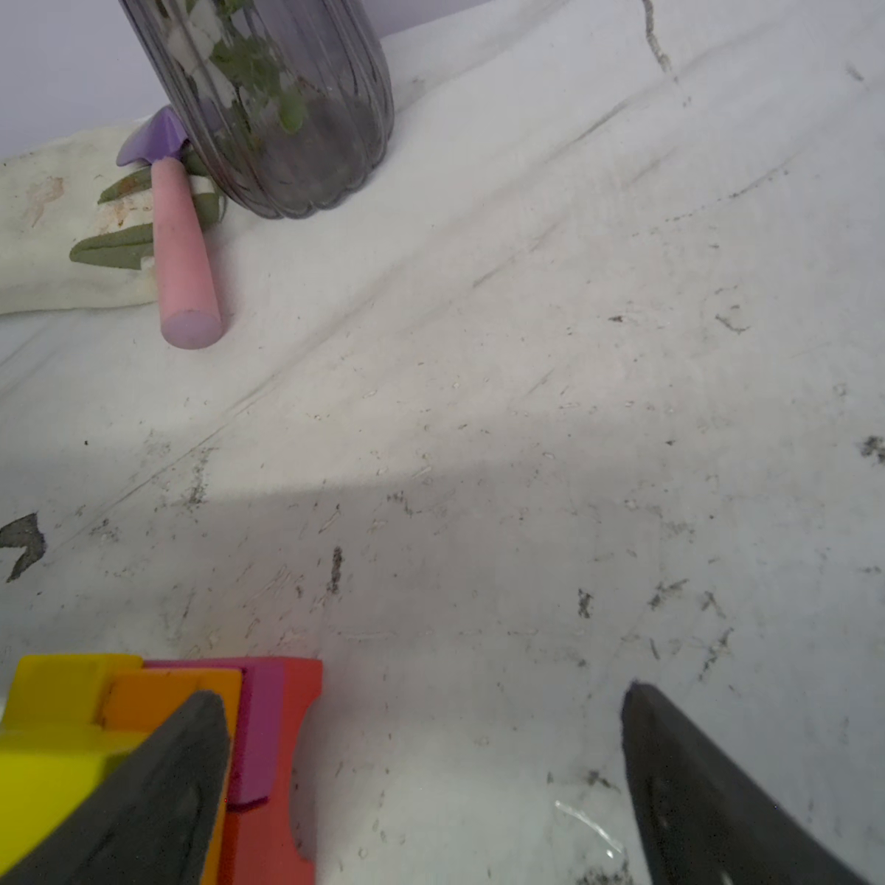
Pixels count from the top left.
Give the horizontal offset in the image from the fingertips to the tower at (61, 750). It comes to 2.5 inches to the left.
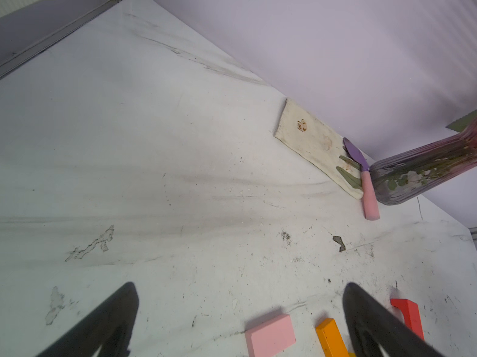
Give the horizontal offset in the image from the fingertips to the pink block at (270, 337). It comes to 1.4 inches to the right.
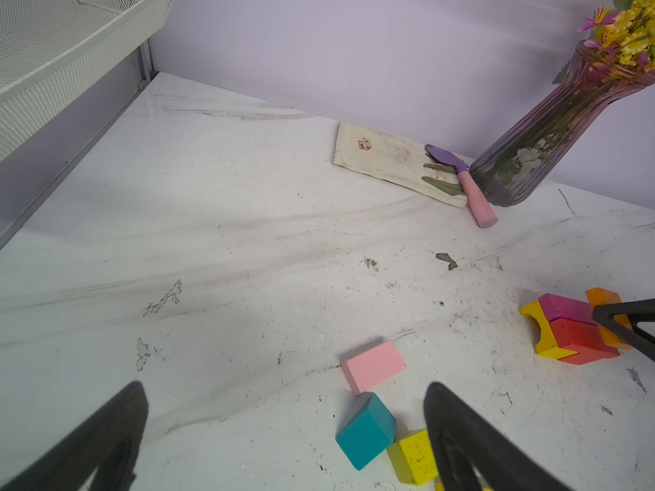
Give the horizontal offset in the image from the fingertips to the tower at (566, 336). It comes to 12.5 inches to the right.
